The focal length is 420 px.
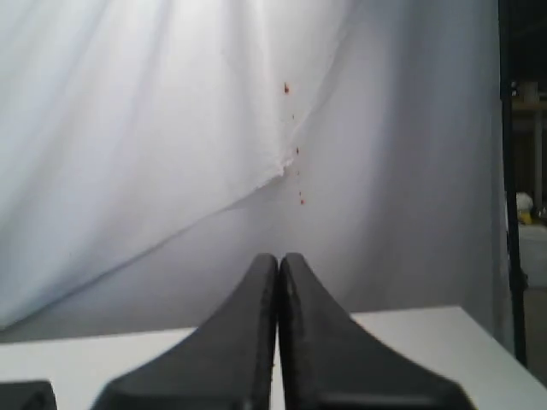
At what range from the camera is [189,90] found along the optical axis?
2.991 ft

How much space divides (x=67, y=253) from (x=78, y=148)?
23.8 centimetres

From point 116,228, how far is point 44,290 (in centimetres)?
21.8

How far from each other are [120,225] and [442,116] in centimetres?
76.1

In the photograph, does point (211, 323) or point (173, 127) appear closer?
point (211, 323)

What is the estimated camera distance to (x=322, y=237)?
0.982 meters

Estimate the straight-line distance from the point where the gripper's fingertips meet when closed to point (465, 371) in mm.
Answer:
519

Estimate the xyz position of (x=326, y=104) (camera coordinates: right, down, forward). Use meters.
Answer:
(0.118, -0.185, 0.938)

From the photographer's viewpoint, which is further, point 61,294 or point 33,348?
point 61,294

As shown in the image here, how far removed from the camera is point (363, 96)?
939mm

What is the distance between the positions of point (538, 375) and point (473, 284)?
901mm

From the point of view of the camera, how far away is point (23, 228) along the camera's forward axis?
0.939 m

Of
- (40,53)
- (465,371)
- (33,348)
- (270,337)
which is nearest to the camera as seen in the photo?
(270,337)

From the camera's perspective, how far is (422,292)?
1.012 meters

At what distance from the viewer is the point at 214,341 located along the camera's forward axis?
0.071 m

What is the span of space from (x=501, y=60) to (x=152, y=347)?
0.901m

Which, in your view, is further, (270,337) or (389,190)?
(389,190)

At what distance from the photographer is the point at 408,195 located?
97.6 centimetres

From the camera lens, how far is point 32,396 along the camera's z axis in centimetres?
44.7

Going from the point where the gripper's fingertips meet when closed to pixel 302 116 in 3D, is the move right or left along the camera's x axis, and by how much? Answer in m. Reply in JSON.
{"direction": "right", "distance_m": 0.065}

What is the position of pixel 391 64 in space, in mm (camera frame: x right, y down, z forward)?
(259, -271, 930)

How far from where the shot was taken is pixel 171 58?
0.897 meters

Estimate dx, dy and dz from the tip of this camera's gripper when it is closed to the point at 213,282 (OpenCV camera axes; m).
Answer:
(-0.141, 0.186, 0.862)

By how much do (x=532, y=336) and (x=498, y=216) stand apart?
47.50 inches

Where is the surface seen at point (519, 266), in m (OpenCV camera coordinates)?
(0.542, 0.174, 0.937)

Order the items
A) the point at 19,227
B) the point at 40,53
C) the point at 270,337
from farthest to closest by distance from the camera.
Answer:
the point at 19,227, the point at 40,53, the point at 270,337

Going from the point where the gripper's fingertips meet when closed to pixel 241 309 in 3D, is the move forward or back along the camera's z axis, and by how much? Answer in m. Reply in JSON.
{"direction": "back", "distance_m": 0.036}
